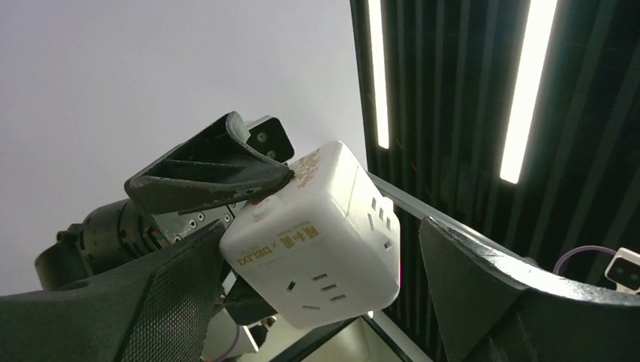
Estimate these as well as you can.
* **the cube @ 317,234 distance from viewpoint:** 11.8 centimeters
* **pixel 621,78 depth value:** 151.1 centimeters
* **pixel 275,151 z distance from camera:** 29.5 centimeters
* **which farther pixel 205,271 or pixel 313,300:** Pixel 313,300
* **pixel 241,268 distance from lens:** 13.3 centimeters
